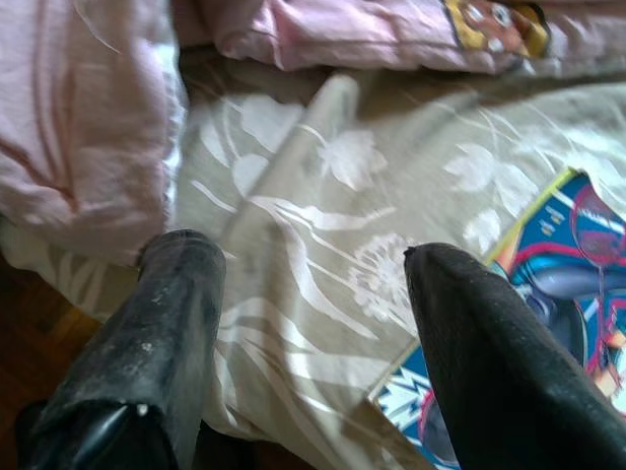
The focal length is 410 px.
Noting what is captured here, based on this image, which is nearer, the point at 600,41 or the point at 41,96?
the point at 41,96

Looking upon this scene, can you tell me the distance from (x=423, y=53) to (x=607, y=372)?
24.6cm

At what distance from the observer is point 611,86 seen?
298 millimetres

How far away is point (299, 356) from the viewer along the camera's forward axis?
271 millimetres

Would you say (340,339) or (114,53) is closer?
(114,53)

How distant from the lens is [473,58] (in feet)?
0.87

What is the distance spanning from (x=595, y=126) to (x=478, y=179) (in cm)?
10.2

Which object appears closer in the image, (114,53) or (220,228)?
(114,53)

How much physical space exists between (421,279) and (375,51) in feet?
0.67

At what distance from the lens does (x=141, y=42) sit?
0.16 m

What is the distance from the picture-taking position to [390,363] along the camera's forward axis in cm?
26.4

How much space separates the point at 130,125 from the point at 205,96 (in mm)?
97

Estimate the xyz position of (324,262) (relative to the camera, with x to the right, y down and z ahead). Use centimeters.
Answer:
(0.8, 1.9, 27.0)

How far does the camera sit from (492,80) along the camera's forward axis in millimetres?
286

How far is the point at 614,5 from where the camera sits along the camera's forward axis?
0.871 ft

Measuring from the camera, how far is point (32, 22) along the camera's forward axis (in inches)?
7.32

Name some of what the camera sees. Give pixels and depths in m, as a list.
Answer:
- beige floral sheet [319, 265]: 0.269 m

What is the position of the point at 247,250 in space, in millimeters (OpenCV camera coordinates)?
(-42, 10, 258)
